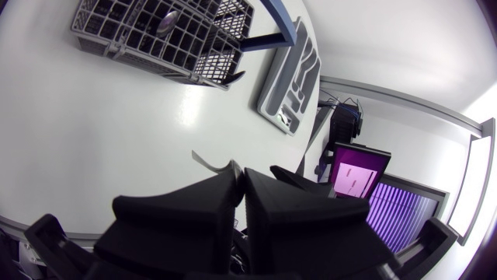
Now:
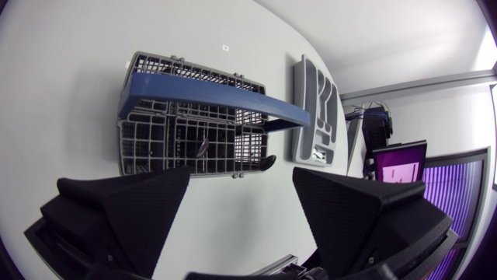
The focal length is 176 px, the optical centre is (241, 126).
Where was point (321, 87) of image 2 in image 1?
[306, 55]
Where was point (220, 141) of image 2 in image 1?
[188, 32]
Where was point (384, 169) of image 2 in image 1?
[341, 164]
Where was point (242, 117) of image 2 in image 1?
[221, 21]
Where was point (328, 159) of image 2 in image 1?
[292, 127]
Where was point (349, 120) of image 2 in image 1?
[320, 107]
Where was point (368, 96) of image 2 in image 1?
[348, 86]
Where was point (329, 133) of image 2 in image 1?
[301, 101]
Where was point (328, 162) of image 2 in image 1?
[292, 130]
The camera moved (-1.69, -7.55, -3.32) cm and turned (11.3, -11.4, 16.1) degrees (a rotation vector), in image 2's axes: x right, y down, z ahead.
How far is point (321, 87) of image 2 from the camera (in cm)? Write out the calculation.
Match in image 1: (306, 55)
Lens distortion: too large to triangulate
Depth ≈ 62.1 cm
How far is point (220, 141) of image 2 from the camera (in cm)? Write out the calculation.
Match in image 1: (188, 32)
Lens distortion: too large to triangulate
Depth ≈ 23.6 cm
